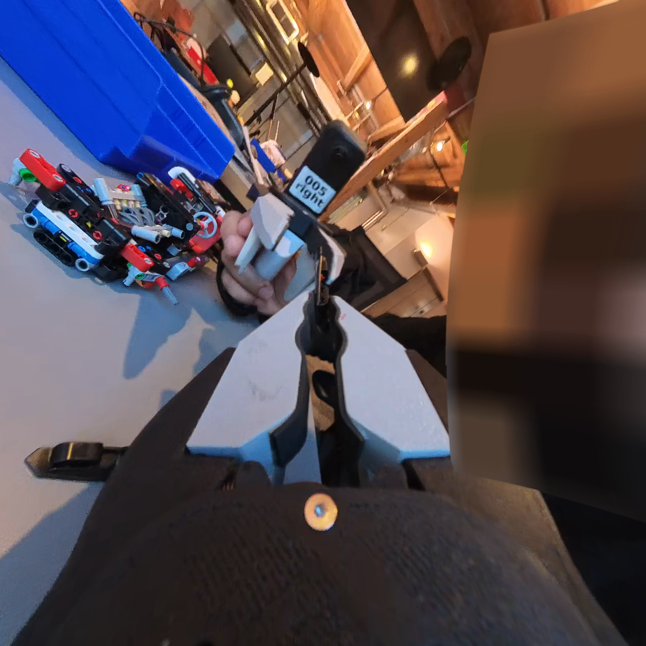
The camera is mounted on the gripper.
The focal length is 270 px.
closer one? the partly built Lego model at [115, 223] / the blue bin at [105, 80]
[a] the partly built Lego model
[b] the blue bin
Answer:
[a] the partly built Lego model
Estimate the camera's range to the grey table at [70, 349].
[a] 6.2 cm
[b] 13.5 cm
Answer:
[b] 13.5 cm
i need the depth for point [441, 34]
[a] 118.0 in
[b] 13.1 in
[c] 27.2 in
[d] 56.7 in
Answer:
[a] 118.0 in
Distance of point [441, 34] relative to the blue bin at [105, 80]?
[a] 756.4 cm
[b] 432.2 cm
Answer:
[b] 432.2 cm
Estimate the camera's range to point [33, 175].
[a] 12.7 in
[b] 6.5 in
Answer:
[b] 6.5 in
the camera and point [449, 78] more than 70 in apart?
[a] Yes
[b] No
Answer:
[a] Yes
